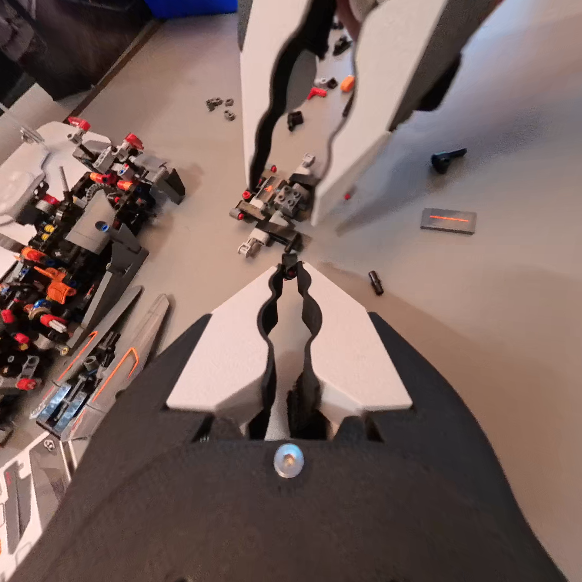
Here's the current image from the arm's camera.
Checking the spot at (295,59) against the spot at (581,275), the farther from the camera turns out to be the spot at (581,275).
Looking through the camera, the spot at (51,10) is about 29.8 cm away.
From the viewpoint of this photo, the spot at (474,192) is 17.3 cm away.
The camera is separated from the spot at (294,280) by 18.0 cm.
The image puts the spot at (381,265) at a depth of 17.0 cm.
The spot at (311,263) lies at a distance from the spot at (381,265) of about 4.9 cm.
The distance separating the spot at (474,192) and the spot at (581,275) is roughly 7.9 cm.
